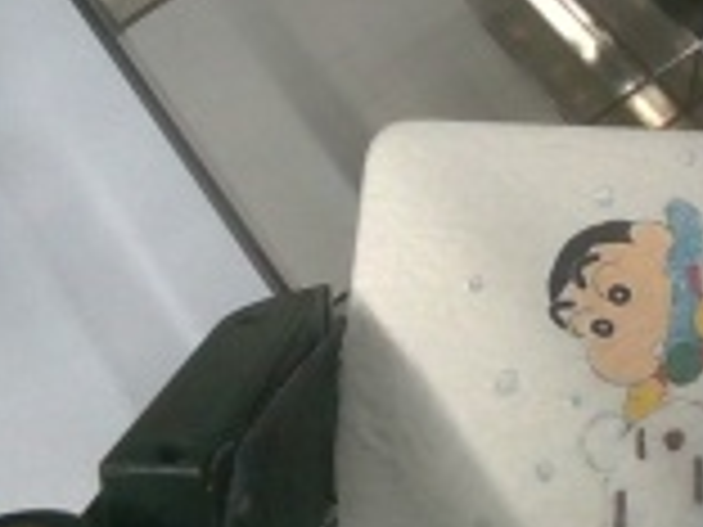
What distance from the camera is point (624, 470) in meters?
0.081

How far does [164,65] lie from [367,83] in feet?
0.168

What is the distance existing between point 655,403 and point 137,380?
0.524 feet

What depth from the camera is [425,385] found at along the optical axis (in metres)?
0.087

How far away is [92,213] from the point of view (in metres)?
0.243

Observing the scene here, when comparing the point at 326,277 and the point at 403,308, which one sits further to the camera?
the point at 326,277

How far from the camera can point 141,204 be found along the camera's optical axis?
0.241 metres

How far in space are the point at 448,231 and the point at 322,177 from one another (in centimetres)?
14.7

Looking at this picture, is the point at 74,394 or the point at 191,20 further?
the point at 191,20

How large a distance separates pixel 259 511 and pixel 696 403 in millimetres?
38

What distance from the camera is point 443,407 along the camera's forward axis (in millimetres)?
86

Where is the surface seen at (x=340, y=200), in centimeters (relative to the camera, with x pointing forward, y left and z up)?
(23.2, 0.2, 1.4)

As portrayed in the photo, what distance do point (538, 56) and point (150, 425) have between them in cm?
16.7

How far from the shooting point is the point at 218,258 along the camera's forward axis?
232 mm

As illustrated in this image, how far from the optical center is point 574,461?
83mm

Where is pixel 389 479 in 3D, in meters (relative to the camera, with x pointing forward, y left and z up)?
(0.086, -0.004, -0.019)

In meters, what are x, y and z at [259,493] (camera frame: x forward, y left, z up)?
(0.073, 0.006, -0.017)

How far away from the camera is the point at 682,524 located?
0.261 ft

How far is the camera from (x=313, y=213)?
23.2 centimetres

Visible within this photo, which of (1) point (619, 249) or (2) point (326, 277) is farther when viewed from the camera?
(2) point (326, 277)

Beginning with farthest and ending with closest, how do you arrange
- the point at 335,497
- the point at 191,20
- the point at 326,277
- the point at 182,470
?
the point at 191,20 > the point at 326,277 > the point at 335,497 > the point at 182,470

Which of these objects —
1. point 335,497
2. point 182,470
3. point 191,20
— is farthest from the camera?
point 191,20

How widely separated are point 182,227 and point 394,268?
0.153m
